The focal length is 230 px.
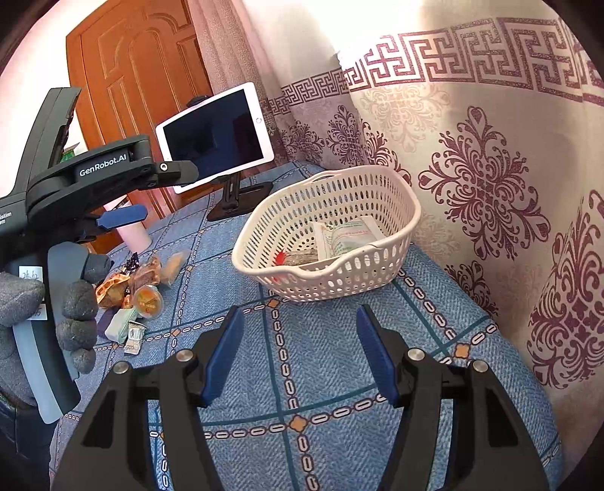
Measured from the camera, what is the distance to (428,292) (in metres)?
0.17

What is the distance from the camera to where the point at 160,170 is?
111mm

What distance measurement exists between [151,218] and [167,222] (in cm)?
61.0

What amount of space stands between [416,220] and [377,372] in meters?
0.11

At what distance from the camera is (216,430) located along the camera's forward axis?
0.13 m

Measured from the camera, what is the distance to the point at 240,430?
0.13 m

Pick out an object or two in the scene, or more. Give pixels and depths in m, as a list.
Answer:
- white perforated basket [400,196]: 0.205 m
- white tablet [215,132]: 0.390 m
- curtain [491,170]: 0.133 m

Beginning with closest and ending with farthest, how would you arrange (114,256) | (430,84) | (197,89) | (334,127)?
(430,84)
(334,127)
(114,256)
(197,89)

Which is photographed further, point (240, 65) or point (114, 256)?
point (114, 256)

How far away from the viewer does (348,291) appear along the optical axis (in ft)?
0.62

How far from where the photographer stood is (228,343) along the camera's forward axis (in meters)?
0.09

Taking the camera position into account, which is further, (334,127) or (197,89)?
(197,89)

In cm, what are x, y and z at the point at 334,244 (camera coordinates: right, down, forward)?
(3.5, -0.5, 23.8)

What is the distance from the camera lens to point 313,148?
1.609ft

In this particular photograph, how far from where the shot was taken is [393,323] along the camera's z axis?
0.550 ft

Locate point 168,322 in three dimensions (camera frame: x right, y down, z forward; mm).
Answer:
(-169, 93, 253)

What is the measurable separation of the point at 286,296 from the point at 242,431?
0.12m

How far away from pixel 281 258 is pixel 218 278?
100 millimetres
